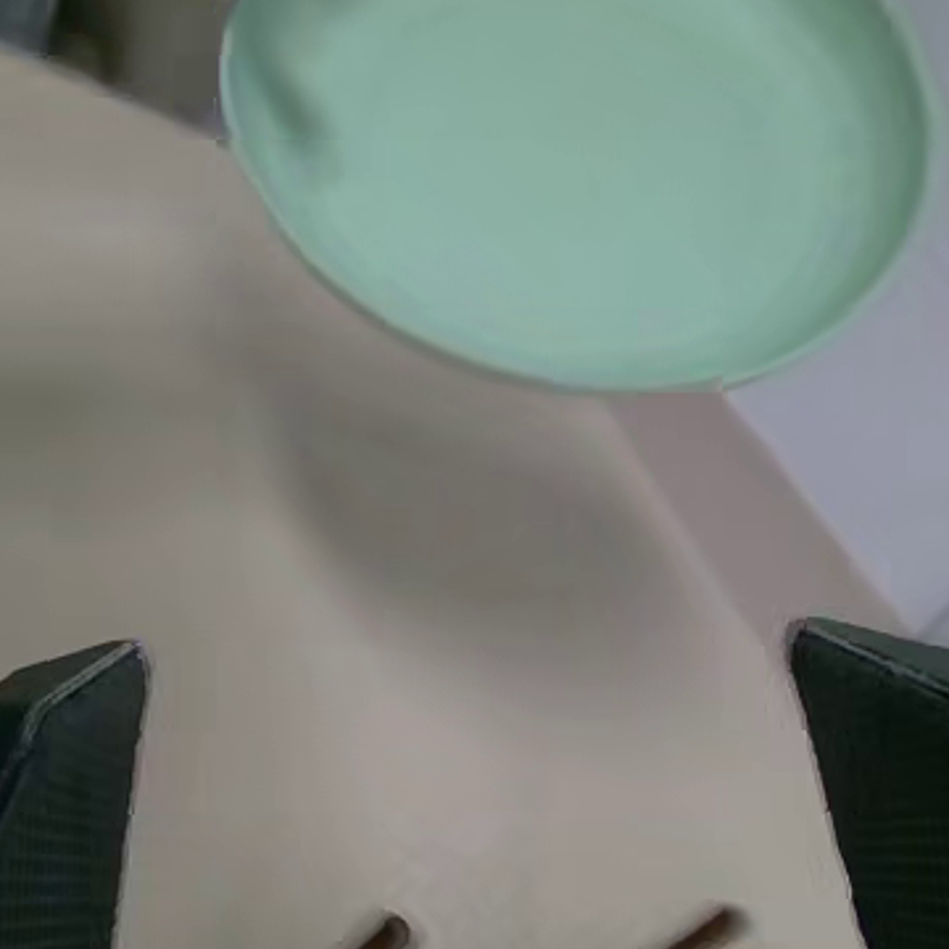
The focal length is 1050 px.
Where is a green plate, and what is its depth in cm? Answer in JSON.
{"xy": [591, 180], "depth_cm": 31.3}
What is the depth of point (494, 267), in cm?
30.1
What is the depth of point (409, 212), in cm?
30.3
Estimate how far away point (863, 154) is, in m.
0.312
